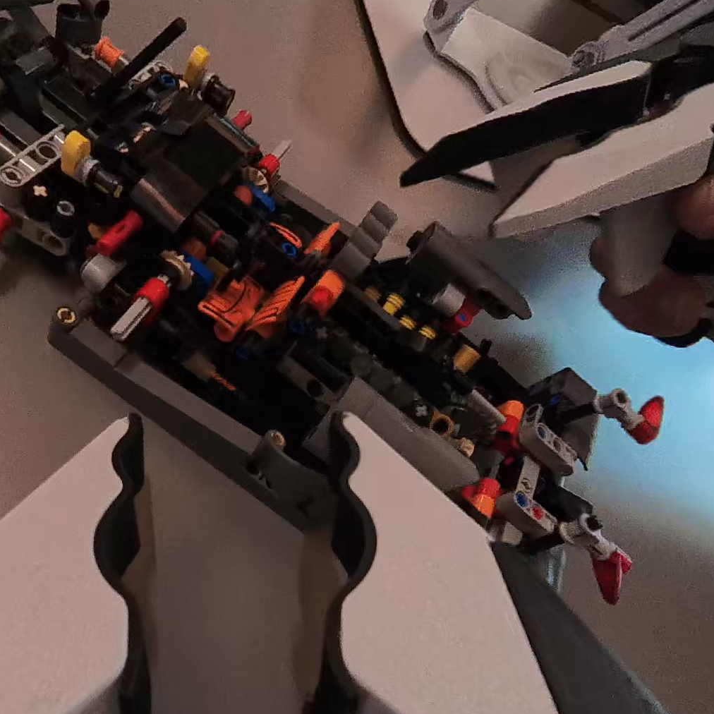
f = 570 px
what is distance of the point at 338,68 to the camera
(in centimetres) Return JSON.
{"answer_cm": 34.6}
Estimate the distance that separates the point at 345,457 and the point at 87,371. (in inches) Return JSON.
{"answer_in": 3.7}
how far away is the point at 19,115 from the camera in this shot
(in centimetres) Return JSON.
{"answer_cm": 18.2}
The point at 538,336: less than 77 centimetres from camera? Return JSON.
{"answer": true}
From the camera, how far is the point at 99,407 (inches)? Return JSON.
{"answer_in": 6.4}
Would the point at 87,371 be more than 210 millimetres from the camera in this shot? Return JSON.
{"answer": false}
